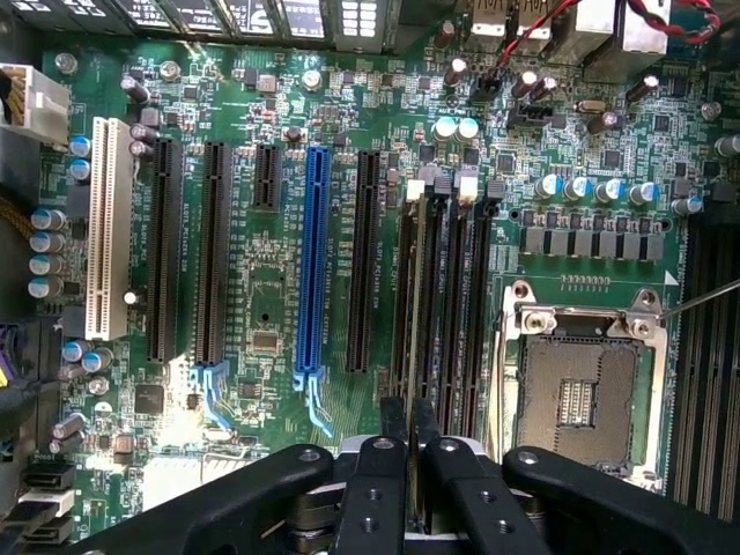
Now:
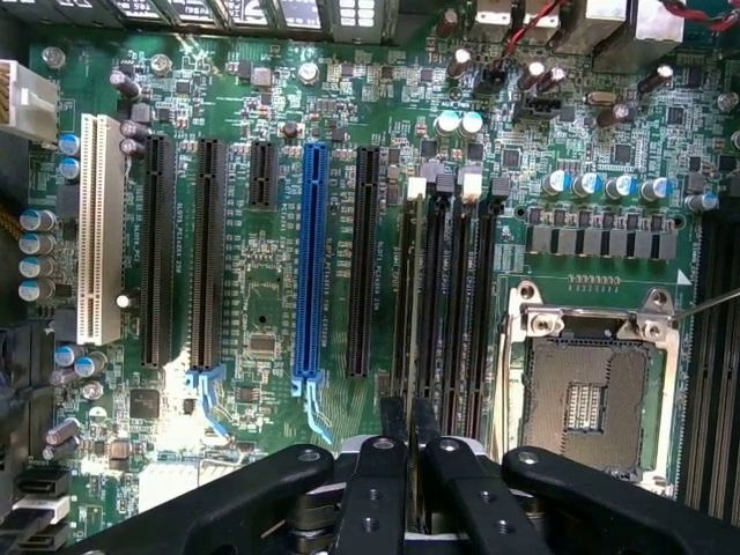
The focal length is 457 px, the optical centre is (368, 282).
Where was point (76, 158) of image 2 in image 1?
[87, 160]
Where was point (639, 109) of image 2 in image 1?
[627, 117]
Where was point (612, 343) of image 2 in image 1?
[602, 341]
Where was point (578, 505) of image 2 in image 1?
on the gripper
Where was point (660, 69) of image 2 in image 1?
[647, 79]
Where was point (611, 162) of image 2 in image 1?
[600, 167]
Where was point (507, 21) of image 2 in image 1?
[501, 32]
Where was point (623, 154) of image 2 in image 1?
[612, 159]
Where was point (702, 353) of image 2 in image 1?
[689, 351]
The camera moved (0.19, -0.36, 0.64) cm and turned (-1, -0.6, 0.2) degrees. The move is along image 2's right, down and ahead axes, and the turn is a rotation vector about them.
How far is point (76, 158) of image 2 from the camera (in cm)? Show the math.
In image 1: (87, 160)
Lens distortion: small
Corrected for the turn = (87, 160) rotated by (1, 0.6, -0.2) degrees = (92, 153)
Disparity in x = 92 − 76 = 16 px
Pixels from centre = 92 − 368 = -276 px
Depth = (focal length × move right − pixels from centre × move ahead) / disparity = (457 × 0.19 − (-276) × 0.64) / 16 = (86.83 − (-176.64)) / 16 = 263.47 / 16 = 16.5 cm
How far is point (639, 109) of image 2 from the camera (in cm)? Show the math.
In image 1: (627, 117)
Lens distortion: small
Corrected for the turn = (627, 117) rotated by (1, 0.6, -0.2) degrees = (634, 106)
Disparity in x = 634 − 639 = -5 px, too small to triangulate
Estimated depth ≈ 18.3 cm
